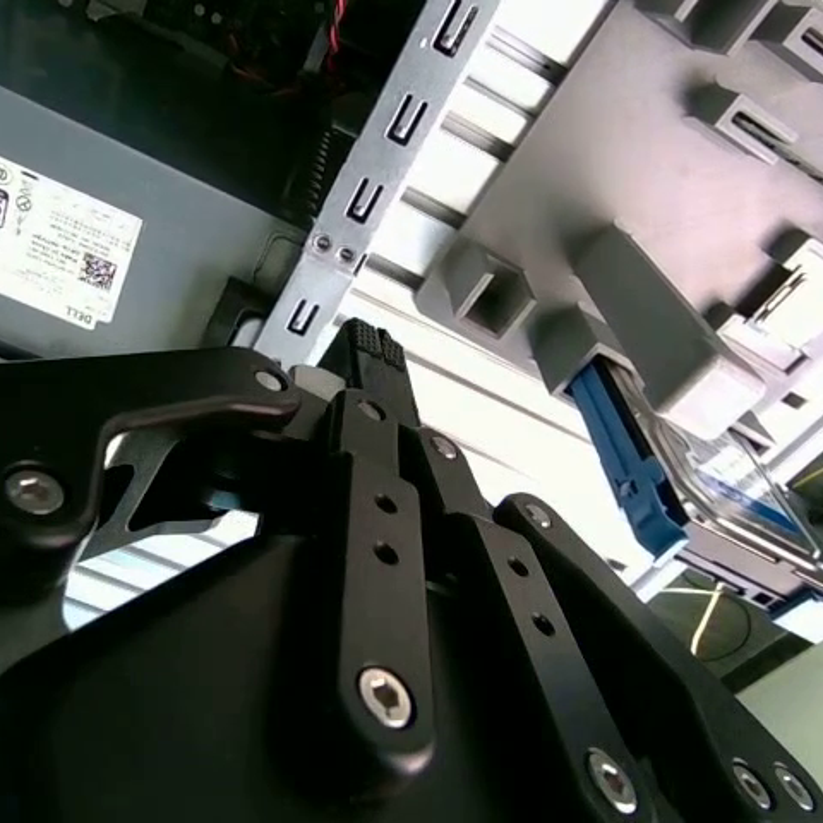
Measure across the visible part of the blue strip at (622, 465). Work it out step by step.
True size ≈ 1.8 cm
Endpoints: (605, 474), (645, 454)
Apparent size = √((645 − 605)² + (474 − 454)²) = 45 px
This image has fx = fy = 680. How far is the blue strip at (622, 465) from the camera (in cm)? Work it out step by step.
Distance from the camera = focal length × true size / apparent size = 680 × 1.8 / 45 = 27.2 cm
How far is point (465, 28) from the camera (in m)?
0.152
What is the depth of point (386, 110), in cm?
16.2
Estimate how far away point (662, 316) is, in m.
0.267
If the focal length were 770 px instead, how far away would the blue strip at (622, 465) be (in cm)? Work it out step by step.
Distance from the camera = focal length × true size / apparent size = 770 × 1.8 / 45 = 30.8 cm
